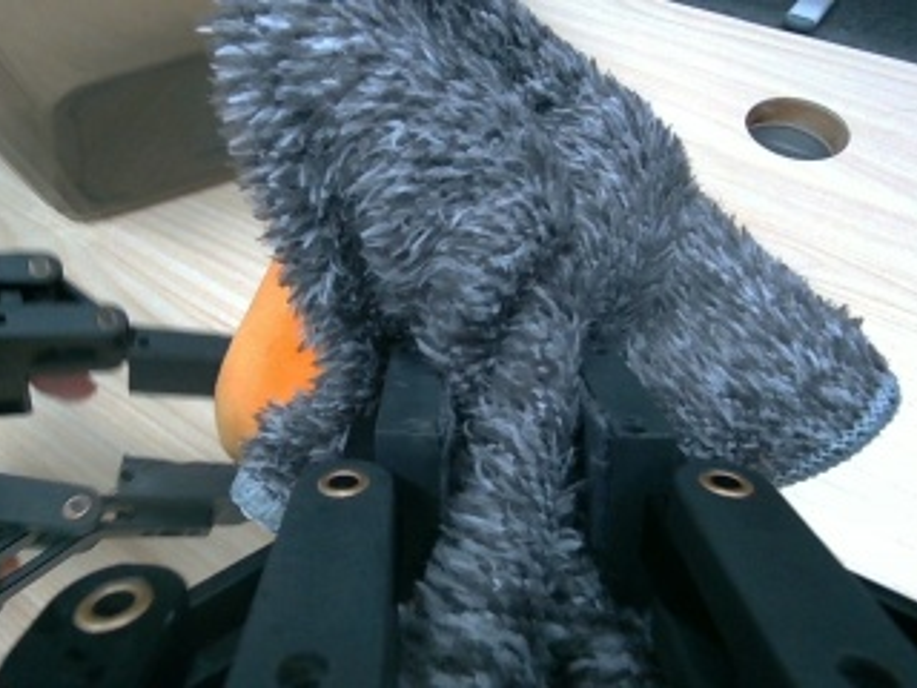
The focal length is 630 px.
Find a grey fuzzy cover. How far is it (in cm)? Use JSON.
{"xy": [500, 230], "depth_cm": 8.6}
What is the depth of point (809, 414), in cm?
10.8
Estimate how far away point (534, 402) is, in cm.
8.3
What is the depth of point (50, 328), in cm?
15.9
